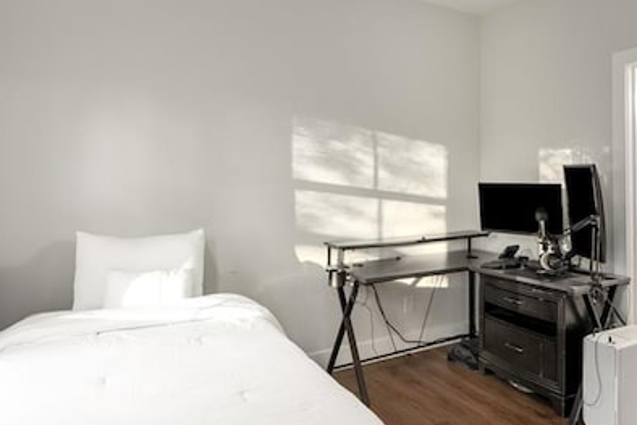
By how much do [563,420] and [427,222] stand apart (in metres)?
1.76

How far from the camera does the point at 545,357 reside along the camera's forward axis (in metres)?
2.81

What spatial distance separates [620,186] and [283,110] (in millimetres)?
2239

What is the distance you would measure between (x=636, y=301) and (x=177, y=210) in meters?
2.91

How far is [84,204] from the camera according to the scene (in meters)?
2.91

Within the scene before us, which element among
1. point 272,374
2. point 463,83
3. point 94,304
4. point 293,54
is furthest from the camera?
point 463,83

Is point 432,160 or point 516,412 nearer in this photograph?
point 516,412

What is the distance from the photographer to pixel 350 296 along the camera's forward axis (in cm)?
322

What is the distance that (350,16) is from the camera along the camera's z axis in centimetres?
354

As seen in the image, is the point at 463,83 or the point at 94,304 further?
the point at 463,83

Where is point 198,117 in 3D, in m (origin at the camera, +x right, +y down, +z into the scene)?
(-0.71, -0.59, 3.13)

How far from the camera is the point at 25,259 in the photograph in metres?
2.82

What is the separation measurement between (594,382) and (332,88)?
2.47 meters

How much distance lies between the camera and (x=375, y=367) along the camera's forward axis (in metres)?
3.58

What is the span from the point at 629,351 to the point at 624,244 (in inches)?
30.3

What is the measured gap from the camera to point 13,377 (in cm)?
186

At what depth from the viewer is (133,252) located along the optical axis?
2.76m

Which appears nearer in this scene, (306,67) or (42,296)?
(42,296)

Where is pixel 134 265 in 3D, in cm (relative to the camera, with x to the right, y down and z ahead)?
(-92, 27, 274)

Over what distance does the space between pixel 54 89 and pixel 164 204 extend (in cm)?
81

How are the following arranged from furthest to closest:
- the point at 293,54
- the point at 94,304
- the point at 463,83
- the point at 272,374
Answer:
1. the point at 463,83
2. the point at 293,54
3. the point at 94,304
4. the point at 272,374

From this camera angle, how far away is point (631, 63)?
276cm

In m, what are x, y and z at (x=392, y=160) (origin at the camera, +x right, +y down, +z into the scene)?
(0.58, -0.40, 3.76)
